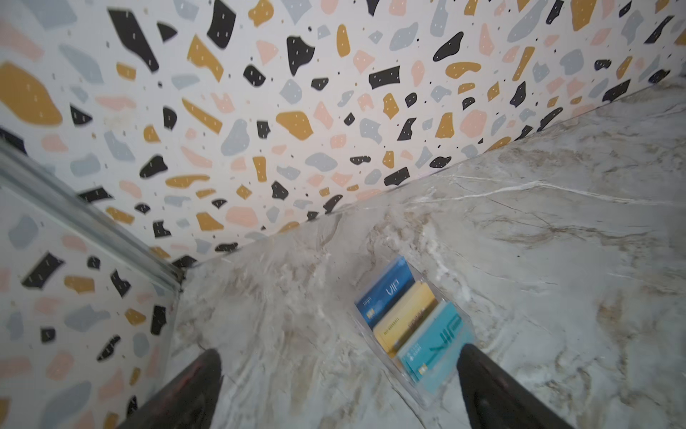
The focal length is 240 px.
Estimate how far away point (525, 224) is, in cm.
38.7
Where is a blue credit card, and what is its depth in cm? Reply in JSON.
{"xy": [396, 280], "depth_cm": 30.9}
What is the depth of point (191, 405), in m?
0.076
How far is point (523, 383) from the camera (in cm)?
27.2
